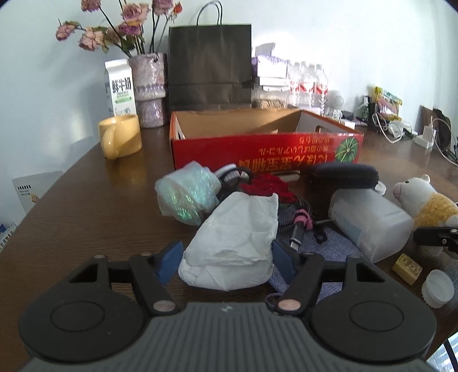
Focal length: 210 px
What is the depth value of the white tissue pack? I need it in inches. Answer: 5.7 inches.
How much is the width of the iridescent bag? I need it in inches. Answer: 2.8 inches.
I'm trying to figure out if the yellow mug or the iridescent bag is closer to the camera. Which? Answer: The iridescent bag.
